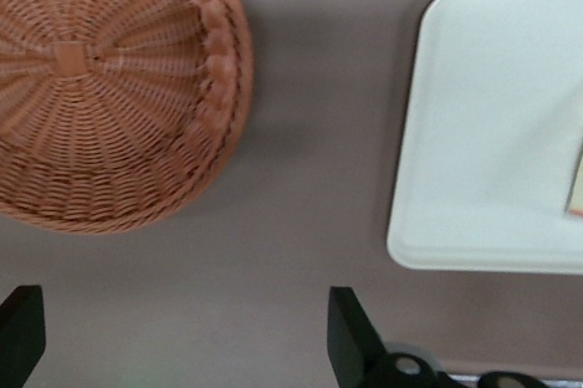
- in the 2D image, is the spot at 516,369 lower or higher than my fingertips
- The spot at 516,369 is lower in the 2D image.
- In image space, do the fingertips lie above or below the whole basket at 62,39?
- In the 2D image, the fingertips are below the whole basket at 62,39.
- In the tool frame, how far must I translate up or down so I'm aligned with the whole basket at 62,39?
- It's 9.4 centimeters up in the gripper's frame.
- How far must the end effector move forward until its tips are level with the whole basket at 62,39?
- It's 24.7 centimeters.
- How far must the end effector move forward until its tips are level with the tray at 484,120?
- It's 25.7 centimeters.
